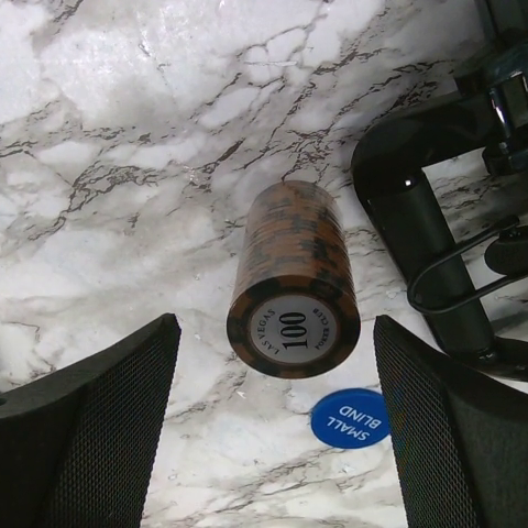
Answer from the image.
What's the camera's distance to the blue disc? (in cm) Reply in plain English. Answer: Close to 24.6 cm.
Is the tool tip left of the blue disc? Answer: yes
